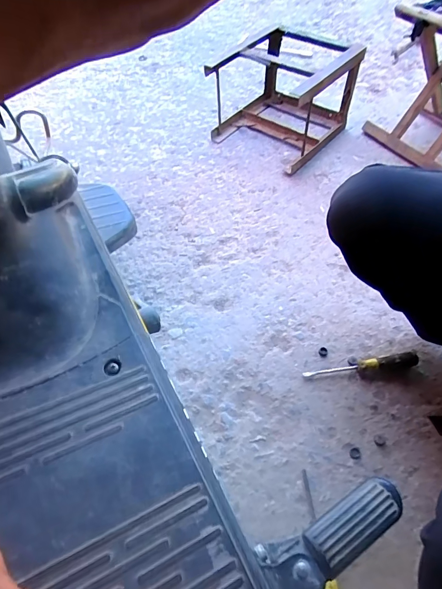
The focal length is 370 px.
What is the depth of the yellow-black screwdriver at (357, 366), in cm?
64.1
